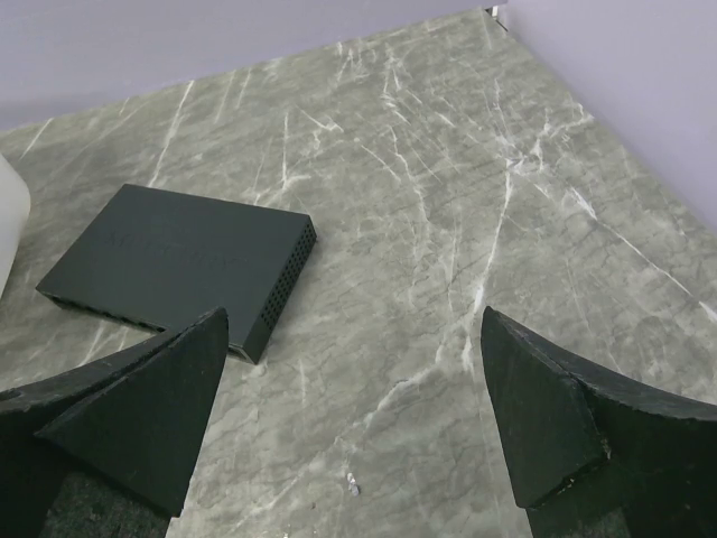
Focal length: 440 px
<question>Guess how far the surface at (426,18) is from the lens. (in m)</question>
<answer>0.482 m</answer>
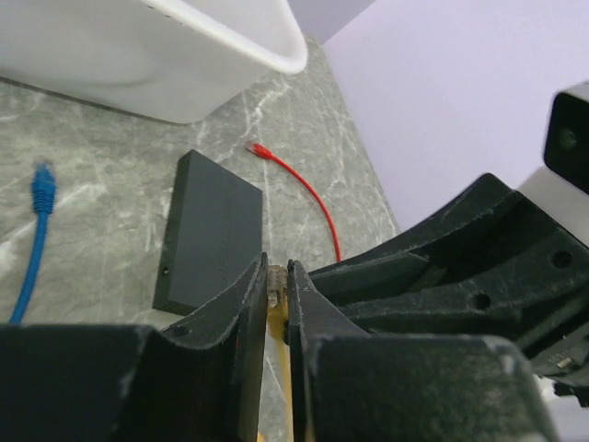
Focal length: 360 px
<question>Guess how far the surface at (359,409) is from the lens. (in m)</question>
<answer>0.029 m</answer>
